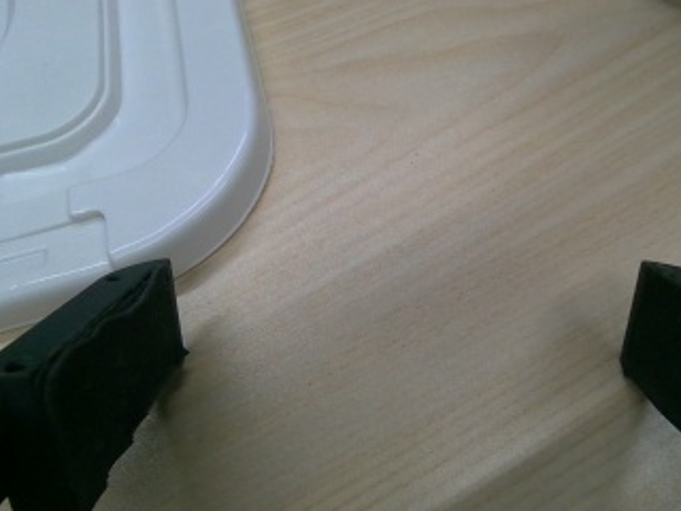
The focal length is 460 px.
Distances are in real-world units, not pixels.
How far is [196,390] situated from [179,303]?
2.0cm

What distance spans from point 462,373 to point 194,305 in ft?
0.20

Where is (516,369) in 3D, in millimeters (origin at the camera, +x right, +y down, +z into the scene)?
(37, 24, 96)

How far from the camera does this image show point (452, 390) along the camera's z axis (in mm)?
95

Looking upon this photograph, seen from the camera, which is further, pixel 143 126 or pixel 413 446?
pixel 143 126

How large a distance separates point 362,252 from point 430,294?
0.02 m

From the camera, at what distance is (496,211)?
11.3 centimetres

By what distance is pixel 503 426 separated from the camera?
3.58 inches

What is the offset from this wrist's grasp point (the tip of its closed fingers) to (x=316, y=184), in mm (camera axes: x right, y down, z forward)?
(-21, -26, 5)

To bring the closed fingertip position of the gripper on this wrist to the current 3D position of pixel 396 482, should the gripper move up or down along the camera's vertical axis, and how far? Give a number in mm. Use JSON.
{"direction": "down", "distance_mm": 36}

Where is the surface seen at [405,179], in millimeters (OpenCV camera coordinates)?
(17, -19, 118)

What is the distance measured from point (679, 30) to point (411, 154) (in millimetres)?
98

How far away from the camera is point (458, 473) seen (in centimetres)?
8.8

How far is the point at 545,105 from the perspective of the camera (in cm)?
12.7

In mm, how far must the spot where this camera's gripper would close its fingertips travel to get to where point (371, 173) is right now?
30

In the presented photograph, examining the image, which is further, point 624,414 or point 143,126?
point 143,126

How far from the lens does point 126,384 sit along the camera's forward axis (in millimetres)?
72

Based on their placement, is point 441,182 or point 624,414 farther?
point 441,182

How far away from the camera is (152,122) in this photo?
11.8cm

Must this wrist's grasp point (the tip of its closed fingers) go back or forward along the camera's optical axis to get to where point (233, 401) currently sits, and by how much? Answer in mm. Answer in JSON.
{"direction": "back", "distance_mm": 17}

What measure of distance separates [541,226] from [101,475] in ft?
0.33

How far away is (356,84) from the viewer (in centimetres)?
13.3

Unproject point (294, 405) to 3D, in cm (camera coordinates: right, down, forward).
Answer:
(-0.9, 3.1, 9.5)

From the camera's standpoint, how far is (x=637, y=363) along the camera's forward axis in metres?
0.08
